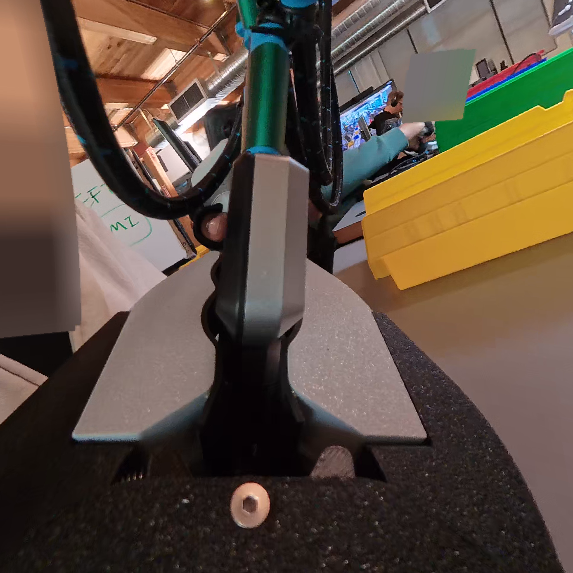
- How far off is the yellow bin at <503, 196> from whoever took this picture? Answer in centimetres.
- 34.0 cm
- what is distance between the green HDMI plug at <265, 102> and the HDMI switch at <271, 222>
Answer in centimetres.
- 3.2 cm
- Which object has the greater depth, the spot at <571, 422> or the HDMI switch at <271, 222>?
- the spot at <571, 422>
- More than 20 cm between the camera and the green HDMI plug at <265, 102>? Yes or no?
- no
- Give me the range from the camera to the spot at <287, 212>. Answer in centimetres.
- 6.9 cm
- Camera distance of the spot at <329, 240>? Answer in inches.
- 8.4 in
